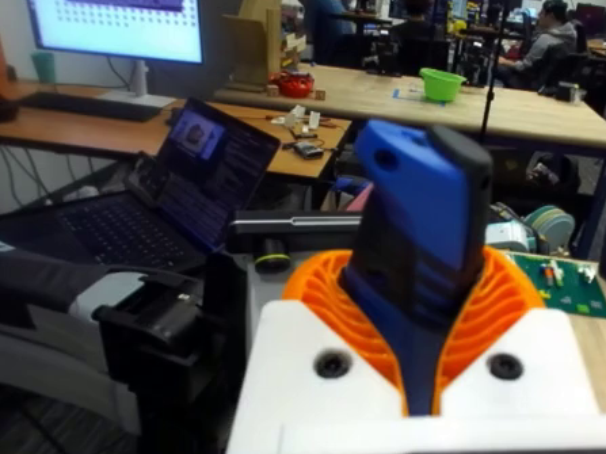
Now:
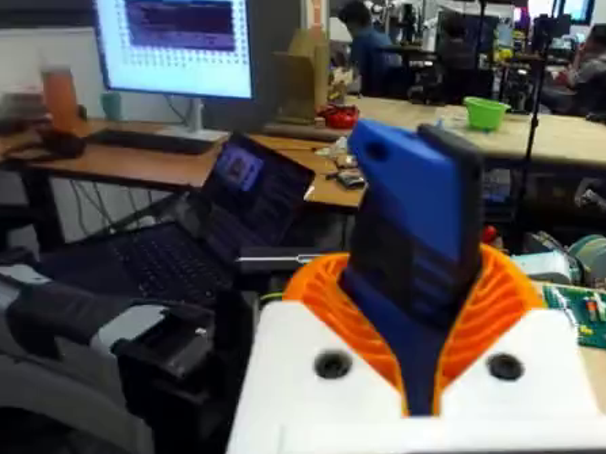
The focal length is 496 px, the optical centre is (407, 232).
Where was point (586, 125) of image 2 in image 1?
[538, 99]
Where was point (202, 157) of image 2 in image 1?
[149, 124]
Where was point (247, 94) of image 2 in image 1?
[196, 58]
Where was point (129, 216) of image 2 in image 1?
[67, 185]
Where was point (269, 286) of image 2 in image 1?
[262, 248]
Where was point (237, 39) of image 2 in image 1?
out of view
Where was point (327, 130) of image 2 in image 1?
[280, 98]
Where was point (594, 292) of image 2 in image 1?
[550, 259]
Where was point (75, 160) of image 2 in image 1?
[7, 125]
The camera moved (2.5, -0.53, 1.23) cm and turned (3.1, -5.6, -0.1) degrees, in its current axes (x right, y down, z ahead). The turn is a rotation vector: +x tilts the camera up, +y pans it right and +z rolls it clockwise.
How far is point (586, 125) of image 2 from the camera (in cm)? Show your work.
In image 1: (538, 99)
Lens distortion: small
Without the rotation = (538, 99) rotated by (-3.1, 5.6, 0.1) degrees = (590, 124)
Parallax in x = 590 - 586 = 4 px, too small to triangulate
Estimated depth: about 259.1 cm
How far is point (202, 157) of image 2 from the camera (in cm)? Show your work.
In image 1: (149, 124)
Lens distortion: small
Without the rotation = (149, 124) rotated by (-3.1, 5.6, 0.1) degrees = (210, 156)
Parallax in x = 210 - 202 = 8 px, too small to triangulate
Estimated depth: about 170.7 cm
